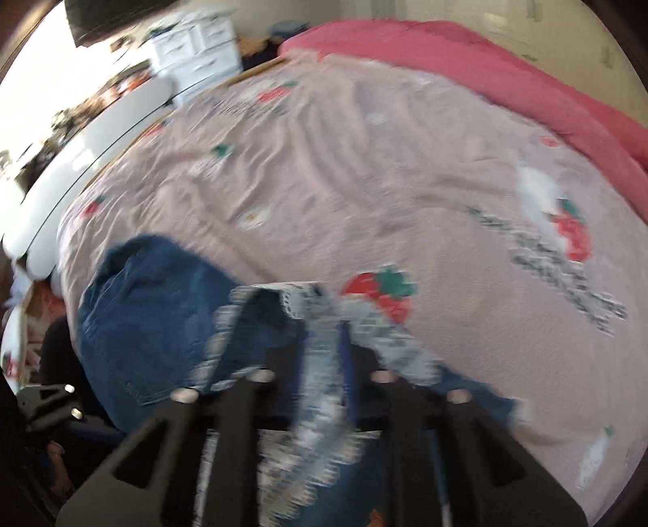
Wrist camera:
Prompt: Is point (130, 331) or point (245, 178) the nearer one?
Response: point (130, 331)

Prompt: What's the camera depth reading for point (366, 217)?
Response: approx. 0.231 m

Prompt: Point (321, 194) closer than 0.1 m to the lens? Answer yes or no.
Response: no

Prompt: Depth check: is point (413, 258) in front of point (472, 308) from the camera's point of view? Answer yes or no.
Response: no

